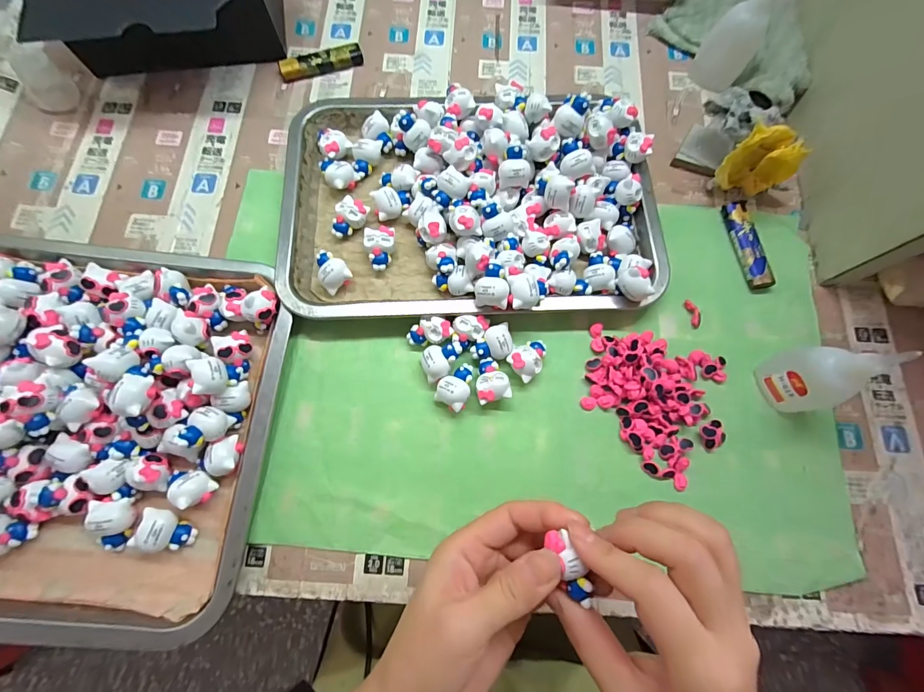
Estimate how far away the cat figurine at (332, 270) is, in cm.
31.9
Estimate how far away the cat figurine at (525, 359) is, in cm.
30.6
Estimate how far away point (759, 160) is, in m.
0.310
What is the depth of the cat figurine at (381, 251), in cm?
32.7
